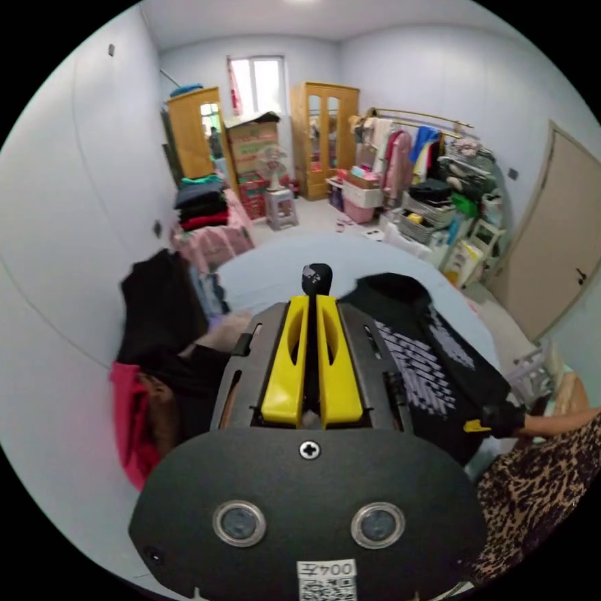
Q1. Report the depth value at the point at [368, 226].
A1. Looking through the camera, the point at [368, 226] is about 2534 millimeters away.

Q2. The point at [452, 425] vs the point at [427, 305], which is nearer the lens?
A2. Of the point at [452, 425] and the point at [427, 305], the lower depth value goes to the point at [452, 425].

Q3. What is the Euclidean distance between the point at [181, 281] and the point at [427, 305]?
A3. Going straight from the point at [181, 281] to the point at [427, 305] covers 824 millimeters.

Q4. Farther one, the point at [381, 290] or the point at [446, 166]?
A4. Measured from the camera, the farther of the point at [381, 290] and the point at [446, 166] is the point at [446, 166].

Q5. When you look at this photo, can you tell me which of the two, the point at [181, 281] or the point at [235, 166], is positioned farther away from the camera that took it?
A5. Of the point at [181, 281] and the point at [235, 166], the one farther from the camera is the point at [235, 166].

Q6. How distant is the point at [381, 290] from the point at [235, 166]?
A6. The Euclidean distance from the point at [235, 166] to the point at [381, 290] measures 2676 millimeters.

